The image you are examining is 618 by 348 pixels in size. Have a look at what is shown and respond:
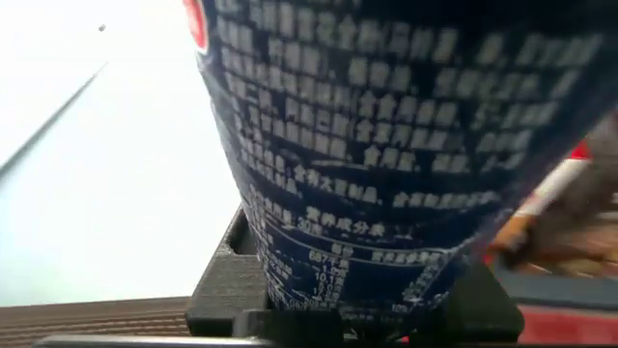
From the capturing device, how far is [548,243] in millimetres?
230
